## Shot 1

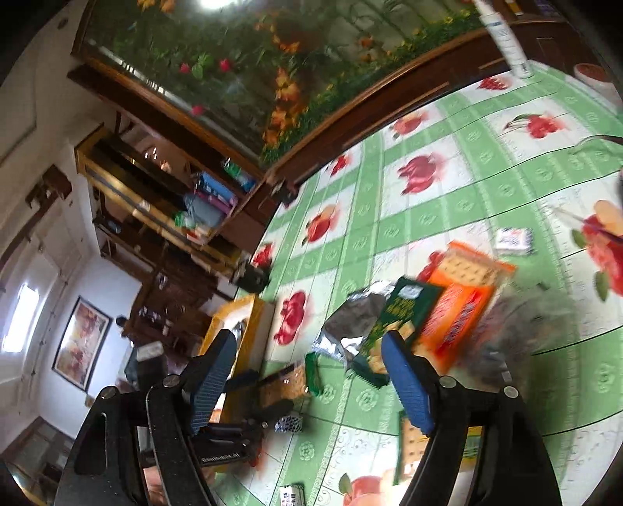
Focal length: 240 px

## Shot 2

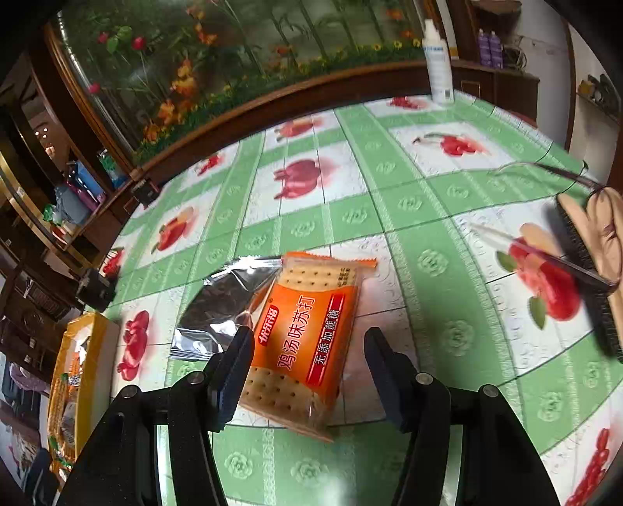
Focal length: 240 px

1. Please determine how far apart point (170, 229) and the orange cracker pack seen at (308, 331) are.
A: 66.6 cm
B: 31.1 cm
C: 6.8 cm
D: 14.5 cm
B
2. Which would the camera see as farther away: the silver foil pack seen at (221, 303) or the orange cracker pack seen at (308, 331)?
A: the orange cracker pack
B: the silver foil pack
B
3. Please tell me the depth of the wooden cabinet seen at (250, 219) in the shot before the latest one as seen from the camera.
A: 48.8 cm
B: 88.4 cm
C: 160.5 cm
C
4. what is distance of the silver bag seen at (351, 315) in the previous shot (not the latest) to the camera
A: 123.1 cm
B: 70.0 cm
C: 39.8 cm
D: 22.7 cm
D
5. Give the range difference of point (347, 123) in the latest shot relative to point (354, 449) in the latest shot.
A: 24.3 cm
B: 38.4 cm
A
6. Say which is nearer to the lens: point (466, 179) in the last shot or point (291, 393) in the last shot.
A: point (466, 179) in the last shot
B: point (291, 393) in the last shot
B
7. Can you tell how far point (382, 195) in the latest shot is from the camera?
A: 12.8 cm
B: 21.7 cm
B
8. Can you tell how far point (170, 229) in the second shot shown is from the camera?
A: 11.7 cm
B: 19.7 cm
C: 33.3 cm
C
